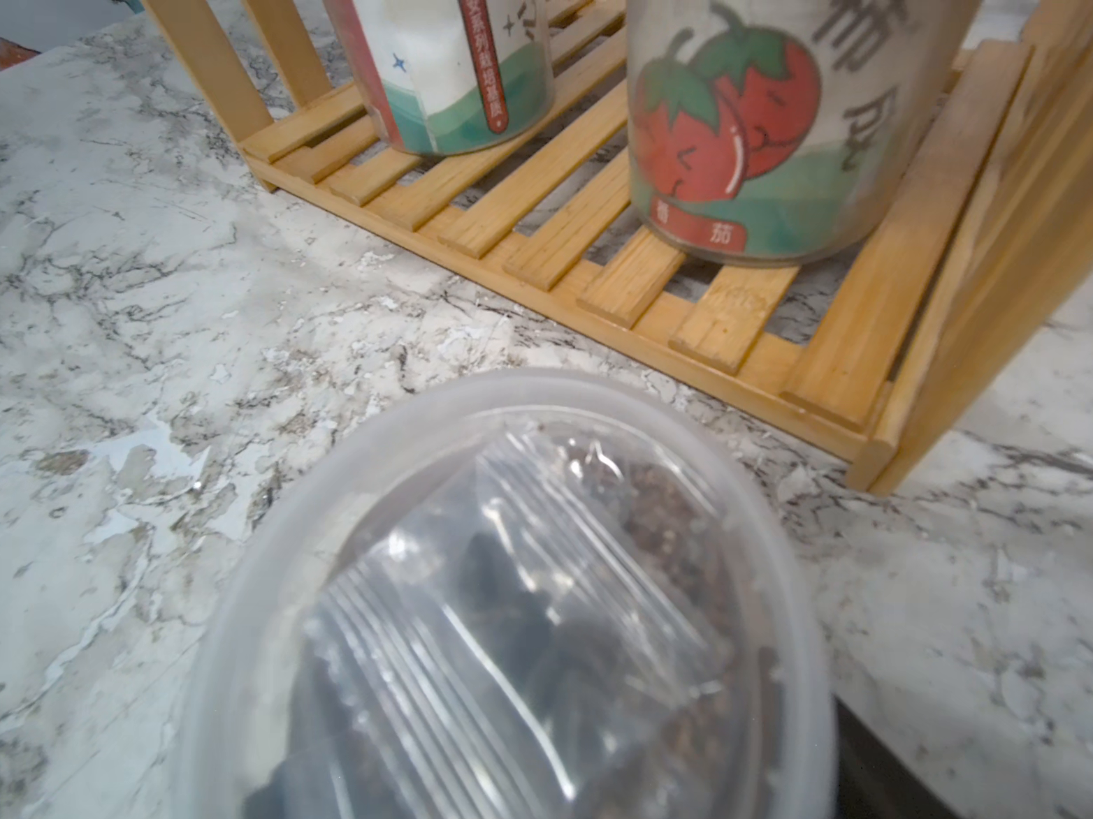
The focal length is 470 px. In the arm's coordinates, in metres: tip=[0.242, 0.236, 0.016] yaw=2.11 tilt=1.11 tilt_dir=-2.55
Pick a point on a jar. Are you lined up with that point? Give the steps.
Jar: pixel (452, 65)
Where the gripper would land if lowered straight down: (581, 692)
Offset right in the picture ≈ -0.042 m
Offset up in the picture ≈ 0.177 m
Picture right, in the arm's axes = (cos(yaw), sin(yaw)) = (cos(2.11), sin(2.11)) = (-0.513, 0.858)
Picture up, in the arm's axes = (-sin(yaw), cos(yaw)) = (-0.858, -0.513)
Move = offset right × picture right + offset up × picture up = -0.042 × (-0.513, 0.858) + 0.177 × (-0.858, -0.513) = (-0.130, -0.127) m
New position = tip + move = (0.242, 0.236) + (-0.130, -0.127) = (0.112, 0.109) m
Length of the move = √((-0.130)² + (-0.127)²) = 0.182 m
Lined up (within 0.02 m)? 0.182 ≥ 0.02, so no
